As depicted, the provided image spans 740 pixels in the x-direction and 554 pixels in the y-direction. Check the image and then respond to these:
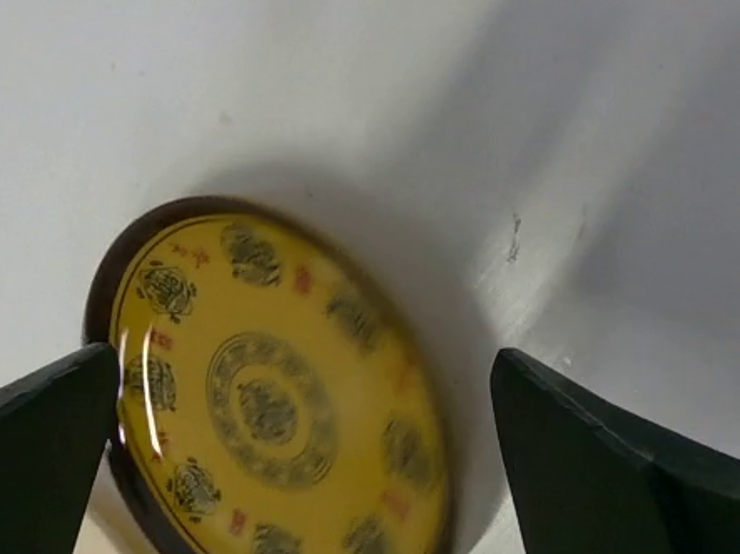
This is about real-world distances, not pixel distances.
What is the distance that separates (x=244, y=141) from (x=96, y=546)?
188 millimetres

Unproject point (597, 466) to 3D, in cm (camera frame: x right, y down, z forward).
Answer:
(3.2, 2.7, 9.4)

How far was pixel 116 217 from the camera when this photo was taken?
242 mm

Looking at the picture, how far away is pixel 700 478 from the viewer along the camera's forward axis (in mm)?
79

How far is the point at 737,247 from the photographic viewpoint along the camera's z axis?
150 millimetres

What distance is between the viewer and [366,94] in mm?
186

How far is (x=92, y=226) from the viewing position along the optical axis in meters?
0.249

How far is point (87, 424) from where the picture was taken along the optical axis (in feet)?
0.422

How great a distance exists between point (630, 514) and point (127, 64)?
21.4 centimetres

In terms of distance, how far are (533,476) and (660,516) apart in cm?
4.7

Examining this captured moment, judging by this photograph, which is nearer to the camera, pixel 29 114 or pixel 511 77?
pixel 511 77

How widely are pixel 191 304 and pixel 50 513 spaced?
0.112 m

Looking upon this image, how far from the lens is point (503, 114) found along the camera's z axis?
6.65 inches

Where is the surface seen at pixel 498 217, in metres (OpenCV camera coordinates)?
(0.033, -0.015, 0.174)

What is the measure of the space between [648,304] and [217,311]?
129 millimetres

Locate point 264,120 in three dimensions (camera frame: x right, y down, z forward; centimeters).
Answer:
(-3.3, -4.9, 20.3)

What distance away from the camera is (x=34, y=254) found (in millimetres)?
269

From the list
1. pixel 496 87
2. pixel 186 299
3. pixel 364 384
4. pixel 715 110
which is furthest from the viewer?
pixel 186 299

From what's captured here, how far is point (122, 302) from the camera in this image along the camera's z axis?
0.226 m

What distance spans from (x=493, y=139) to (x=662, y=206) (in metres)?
0.043

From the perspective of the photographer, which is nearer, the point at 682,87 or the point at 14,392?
the point at 14,392

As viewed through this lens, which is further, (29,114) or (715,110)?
(29,114)

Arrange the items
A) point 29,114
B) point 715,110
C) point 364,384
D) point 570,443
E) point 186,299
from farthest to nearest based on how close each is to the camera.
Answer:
point 29,114, point 186,299, point 364,384, point 715,110, point 570,443
